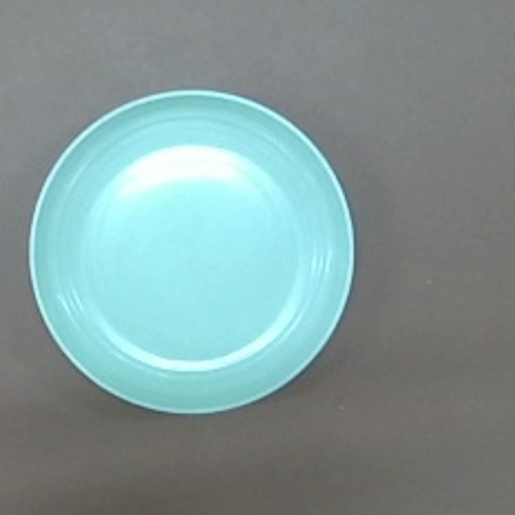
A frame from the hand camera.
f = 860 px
[request] need width of the green plate
Measure in centimetres. Just the number.
[reply] 19.5
[request] What is the distance between the camera and the green plate? Measure in centimetres. Just the number.
[reply] 53.7
